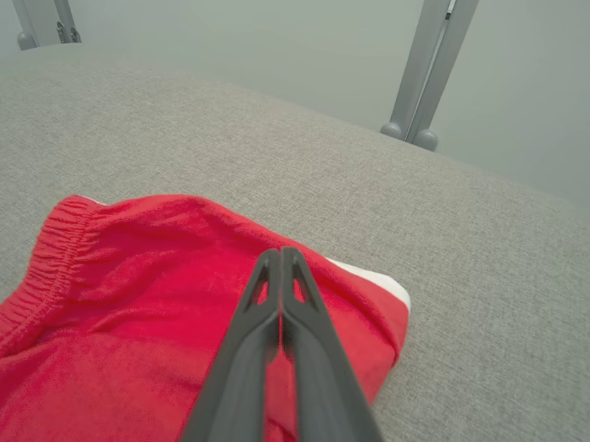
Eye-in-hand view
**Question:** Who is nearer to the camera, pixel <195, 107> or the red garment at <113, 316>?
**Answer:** The red garment at <113, 316>.

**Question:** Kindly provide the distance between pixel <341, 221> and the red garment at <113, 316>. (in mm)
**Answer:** ~155 millimetres.

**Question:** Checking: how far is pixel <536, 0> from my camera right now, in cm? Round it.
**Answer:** ~49 centimetres.

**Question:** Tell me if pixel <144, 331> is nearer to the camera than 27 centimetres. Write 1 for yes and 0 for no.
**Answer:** 1

